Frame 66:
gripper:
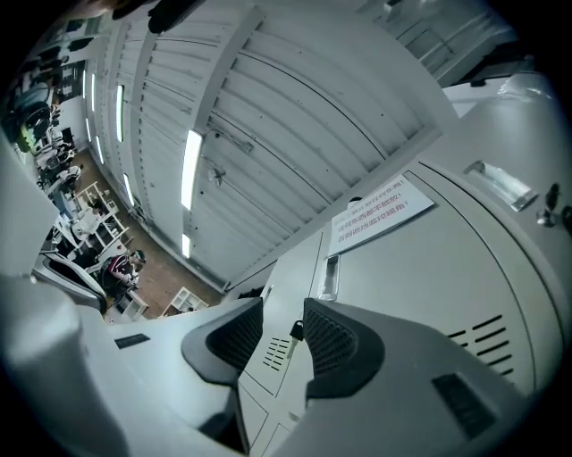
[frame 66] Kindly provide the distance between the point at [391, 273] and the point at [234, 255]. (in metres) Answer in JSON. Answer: {"answer_m": 3.10}
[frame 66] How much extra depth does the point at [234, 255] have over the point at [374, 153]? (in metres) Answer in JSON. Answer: {"answer_m": 1.95}
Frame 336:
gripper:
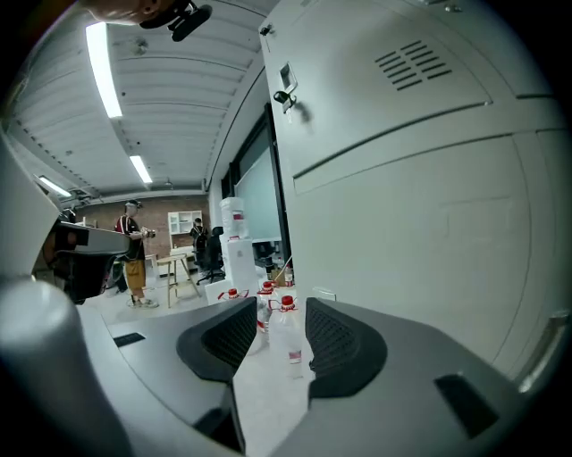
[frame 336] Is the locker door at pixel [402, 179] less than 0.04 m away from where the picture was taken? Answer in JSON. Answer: {"answer": false}
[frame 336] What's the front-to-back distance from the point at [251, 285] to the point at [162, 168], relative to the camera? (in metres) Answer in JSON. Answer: {"answer_m": 1.14}
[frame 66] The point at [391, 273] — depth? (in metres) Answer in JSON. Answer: {"answer_m": 0.14}
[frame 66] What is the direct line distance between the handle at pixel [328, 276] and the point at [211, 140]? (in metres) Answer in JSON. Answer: {"answer_m": 1.98}
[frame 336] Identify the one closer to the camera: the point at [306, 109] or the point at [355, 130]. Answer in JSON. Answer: {"answer": "point at [355, 130]"}
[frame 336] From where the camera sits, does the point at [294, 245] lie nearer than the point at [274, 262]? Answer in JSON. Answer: {"answer": true}
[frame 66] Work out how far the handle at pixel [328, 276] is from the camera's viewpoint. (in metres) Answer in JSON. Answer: {"answer_m": 0.24}
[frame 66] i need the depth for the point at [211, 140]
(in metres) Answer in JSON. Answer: {"answer_m": 1.40}
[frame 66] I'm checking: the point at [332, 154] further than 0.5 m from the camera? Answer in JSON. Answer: {"answer": true}
